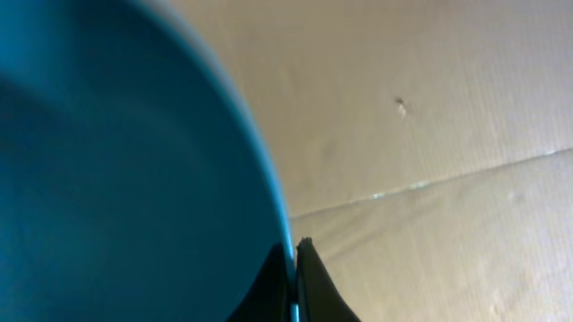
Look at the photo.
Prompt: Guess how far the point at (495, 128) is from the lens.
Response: roughly 34.7 centimetres

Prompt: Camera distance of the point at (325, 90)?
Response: roughly 38.4 centimetres

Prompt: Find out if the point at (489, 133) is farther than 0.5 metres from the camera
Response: no

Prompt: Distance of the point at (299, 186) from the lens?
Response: roughly 42.2 centimetres

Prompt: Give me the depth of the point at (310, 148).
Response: roughly 40.6 centimetres

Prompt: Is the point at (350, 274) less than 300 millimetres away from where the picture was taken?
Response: no

